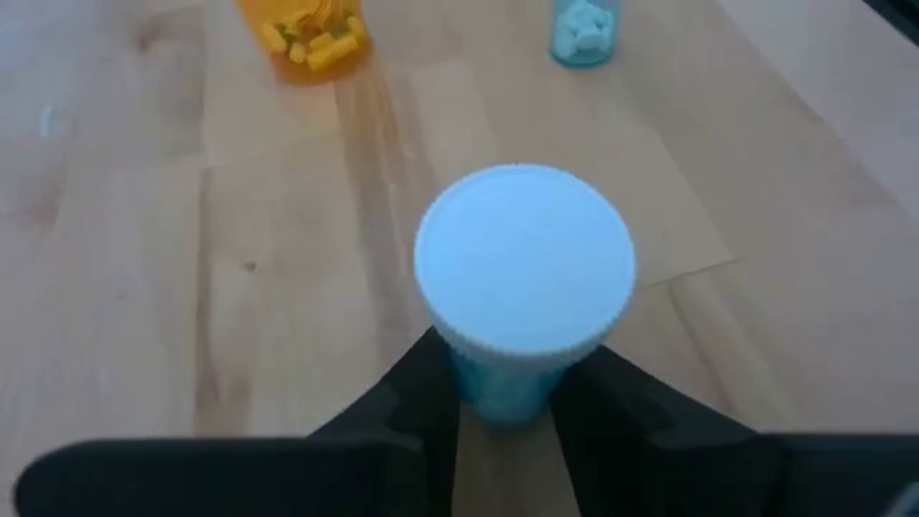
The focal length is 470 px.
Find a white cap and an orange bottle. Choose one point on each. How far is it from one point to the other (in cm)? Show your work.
White cap: pixel (524, 250), depth ≈ 5.5 cm
Orange bottle: pixel (310, 30), depth ≈ 15.2 cm
Difference in the image plane ≈ 9.5 cm
Depth difference = 15.2 - 5.5 = 9.7 cm
Total distance = √(difference in the image plane² + depth difference²) = √(9.5² + 9.7²) = 13.6 cm
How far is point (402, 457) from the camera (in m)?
0.047
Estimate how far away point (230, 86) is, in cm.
16.8
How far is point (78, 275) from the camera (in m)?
0.135
